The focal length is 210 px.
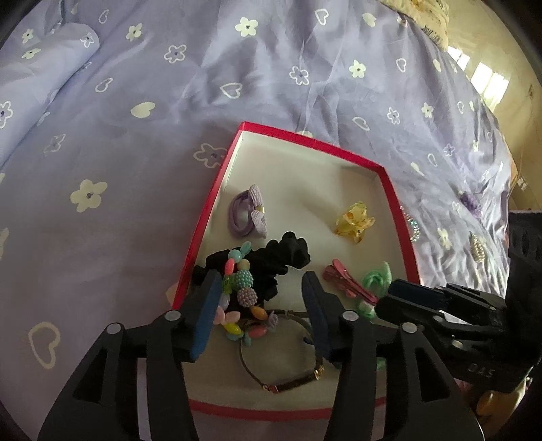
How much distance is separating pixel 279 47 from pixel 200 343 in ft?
1.423

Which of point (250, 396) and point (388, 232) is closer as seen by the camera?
point (250, 396)

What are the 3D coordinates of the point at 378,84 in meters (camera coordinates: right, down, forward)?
(0.265, -0.314, 0.341)

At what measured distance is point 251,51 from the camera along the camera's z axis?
0.278m

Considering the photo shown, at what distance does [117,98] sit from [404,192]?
0.487 metres

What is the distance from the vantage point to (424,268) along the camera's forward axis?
205 millimetres

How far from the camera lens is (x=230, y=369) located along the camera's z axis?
0.115 m

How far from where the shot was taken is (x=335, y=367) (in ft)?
0.412

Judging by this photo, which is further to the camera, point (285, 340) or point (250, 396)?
point (285, 340)

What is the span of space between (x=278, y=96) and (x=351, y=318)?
0.341 m

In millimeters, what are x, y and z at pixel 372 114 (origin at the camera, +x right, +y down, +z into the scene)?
(235, -230, 355)

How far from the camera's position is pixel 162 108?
9.57 inches

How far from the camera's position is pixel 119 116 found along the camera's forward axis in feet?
0.709

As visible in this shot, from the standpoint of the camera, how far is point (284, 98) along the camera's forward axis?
1.008 feet

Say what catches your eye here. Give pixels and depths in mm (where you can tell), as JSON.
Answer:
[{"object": "lilac bow hair tie", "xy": [247, 212]}, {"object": "black scrunchie", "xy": [288, 254], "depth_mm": 142}, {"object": "pastel beaded bracelet", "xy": [242, 292]}, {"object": "thin gold-clasped bracelet", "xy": [291, 383]}]

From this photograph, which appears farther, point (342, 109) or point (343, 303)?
point (342, 109)

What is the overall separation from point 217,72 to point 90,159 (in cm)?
24.7

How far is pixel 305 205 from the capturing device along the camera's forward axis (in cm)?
21.7
